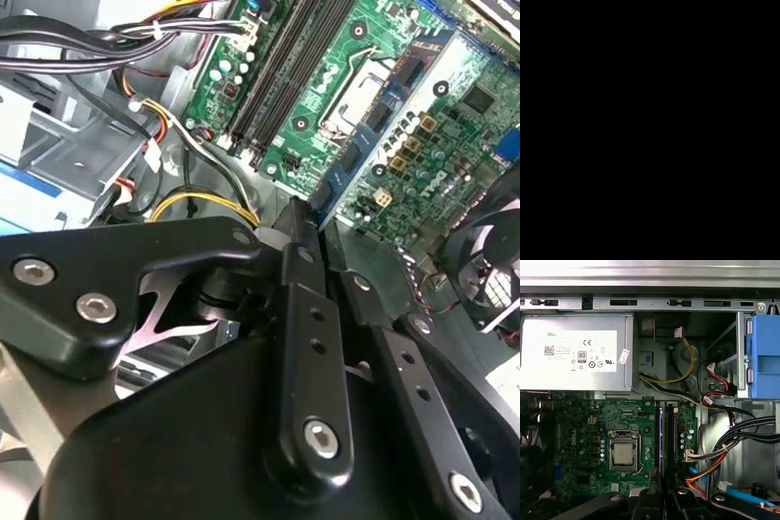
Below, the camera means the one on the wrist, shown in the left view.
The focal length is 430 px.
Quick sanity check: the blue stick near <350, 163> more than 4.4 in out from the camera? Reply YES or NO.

YES.

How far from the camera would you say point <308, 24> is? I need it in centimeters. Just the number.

28.7

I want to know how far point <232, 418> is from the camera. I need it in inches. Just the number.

2.8

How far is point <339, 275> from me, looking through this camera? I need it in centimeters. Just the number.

12.9

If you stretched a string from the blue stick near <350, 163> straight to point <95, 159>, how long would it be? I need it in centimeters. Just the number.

14.8

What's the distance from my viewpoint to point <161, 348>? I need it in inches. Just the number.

10.7

